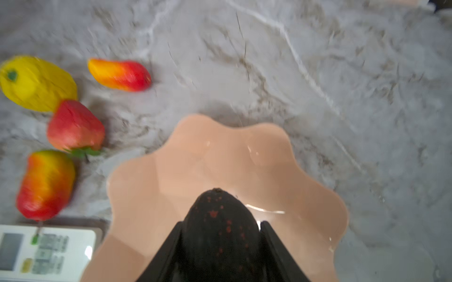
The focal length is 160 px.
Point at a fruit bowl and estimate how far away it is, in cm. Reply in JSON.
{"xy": [211, 155], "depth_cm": 20.4}
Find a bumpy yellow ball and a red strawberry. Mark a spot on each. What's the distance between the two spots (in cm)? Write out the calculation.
Bumpy yellow ball: pixel (35, 83), depth ≈ 19.9 cm
Red strawberry: pixel (76, 130), depth ≈ 19.8 cm
Offset across the image ≈ 7.7 cm
Depth offset = 19.9 − 19.8 = 0.1 cm
Distance = √(offset across the image² + depth offset²) = √(7.7² + 0.1²) = 7.7 cm
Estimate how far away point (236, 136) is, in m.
0.190
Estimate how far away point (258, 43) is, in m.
0.282
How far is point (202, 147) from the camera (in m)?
0.197
